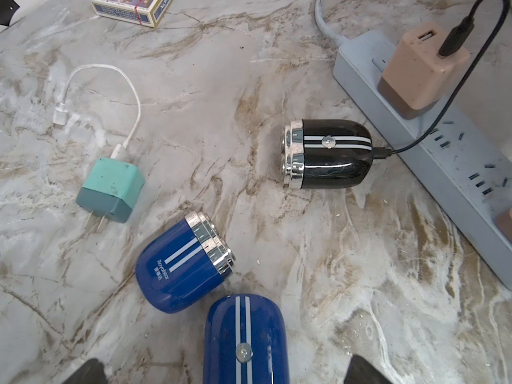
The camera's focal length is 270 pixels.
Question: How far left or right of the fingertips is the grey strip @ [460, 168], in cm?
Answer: 17.3 to the right

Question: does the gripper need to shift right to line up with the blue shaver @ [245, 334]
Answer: yes

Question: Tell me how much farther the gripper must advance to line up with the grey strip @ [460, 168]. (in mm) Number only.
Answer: 129

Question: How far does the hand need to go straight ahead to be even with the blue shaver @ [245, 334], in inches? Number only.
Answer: 2.4

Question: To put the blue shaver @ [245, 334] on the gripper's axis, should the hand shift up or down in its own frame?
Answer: down

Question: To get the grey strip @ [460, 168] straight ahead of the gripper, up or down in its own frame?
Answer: up

